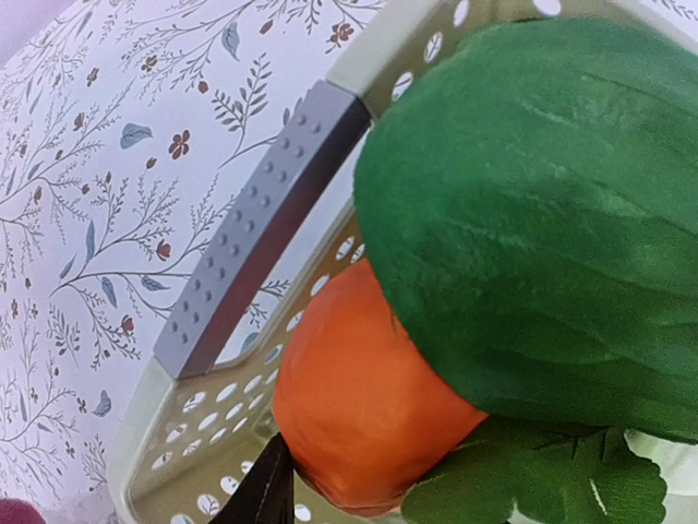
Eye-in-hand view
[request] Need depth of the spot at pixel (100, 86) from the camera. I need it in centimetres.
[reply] 21.9 cm
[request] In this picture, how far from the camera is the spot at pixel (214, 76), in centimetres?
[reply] 18.7 cm
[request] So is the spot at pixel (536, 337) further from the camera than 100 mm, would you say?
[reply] no
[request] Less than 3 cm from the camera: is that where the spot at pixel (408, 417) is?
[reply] no
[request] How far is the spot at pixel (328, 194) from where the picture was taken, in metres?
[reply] 0.164 m
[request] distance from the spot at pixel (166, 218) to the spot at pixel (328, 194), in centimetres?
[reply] 9.5 cm
